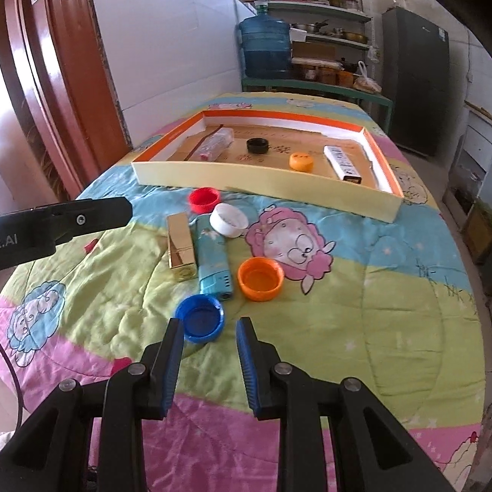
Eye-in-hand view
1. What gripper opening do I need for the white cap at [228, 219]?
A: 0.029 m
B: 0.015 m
A
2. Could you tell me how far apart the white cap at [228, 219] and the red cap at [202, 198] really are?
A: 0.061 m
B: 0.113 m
A
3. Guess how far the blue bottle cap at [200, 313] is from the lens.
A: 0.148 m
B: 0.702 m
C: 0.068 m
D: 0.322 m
A
